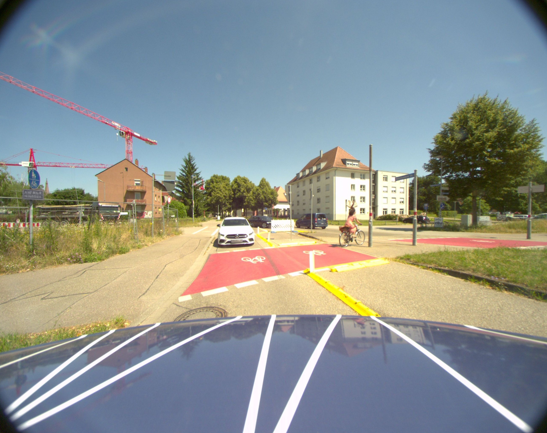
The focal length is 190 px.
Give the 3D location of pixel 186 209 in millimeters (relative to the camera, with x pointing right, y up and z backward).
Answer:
(-22128, 1785, -49198)

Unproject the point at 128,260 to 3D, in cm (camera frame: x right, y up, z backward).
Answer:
(-515, -156, -684)

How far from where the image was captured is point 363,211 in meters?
45.4

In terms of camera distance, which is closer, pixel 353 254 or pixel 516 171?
pixel 353 254

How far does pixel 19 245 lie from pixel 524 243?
74.2 feet

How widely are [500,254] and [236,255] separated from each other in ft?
32.4

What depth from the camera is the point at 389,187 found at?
1882 inches

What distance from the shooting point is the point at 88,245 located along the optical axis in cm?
651

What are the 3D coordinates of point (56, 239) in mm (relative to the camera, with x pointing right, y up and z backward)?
(-7139, -745, -6364)

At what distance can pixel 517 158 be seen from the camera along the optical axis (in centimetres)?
1470

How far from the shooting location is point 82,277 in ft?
16.7

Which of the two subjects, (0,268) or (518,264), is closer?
(0,268)

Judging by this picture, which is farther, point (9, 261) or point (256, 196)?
point (256, 196)

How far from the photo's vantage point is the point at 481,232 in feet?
51.8

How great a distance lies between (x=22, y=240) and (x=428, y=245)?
1653cm

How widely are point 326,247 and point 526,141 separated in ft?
63.7

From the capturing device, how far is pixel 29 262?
538 centimetres

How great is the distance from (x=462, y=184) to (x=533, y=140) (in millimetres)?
4857

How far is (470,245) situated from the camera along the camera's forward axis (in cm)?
994

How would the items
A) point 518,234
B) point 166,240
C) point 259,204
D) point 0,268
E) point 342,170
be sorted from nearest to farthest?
point 0,268 < point 166,240 < point 518,234 < point 342,170 < point 259,204

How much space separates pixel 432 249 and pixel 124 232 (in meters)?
15.5

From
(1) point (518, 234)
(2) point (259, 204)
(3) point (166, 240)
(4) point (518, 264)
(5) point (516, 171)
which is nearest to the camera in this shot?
(4) point (518, 264)

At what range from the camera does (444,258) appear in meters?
6.22
